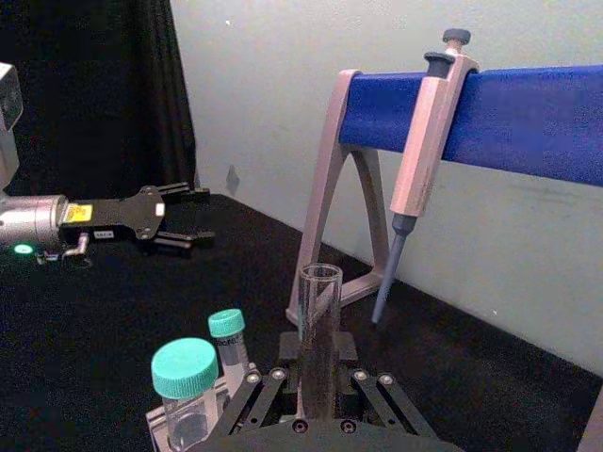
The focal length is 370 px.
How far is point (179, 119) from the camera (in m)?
0.951
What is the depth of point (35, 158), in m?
0.840
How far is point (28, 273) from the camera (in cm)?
57.2
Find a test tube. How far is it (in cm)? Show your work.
Location: (318, 306)
Endpoints: (300, 341), (336, 342)
Span in pixels = √((336 - 300)² + (342 - 341)²) = 36 px
Physical span ≈ 1.4 cm
Depth = focal length × physical span / span in pixels = 370 × 1.4 / 36 = 14.4 cm
